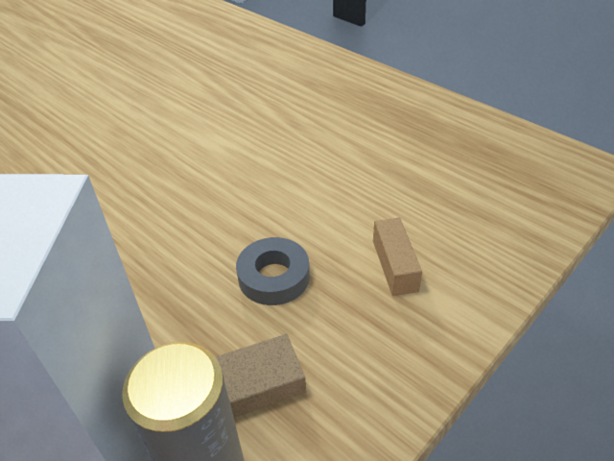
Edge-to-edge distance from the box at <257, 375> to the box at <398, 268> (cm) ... 10.5 cm
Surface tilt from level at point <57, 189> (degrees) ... 0 deg
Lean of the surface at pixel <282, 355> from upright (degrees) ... 90 deg
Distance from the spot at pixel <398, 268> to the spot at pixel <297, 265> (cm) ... 9.0 cm
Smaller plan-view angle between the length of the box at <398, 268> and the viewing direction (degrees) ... 8 deg
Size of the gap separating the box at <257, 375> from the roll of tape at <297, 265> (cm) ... 4.8 cm
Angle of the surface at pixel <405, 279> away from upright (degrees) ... 1 deg
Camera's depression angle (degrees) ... 45 deg
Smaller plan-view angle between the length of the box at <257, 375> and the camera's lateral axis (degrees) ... 20 deg
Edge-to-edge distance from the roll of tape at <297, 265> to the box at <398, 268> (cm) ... 6.7 cm
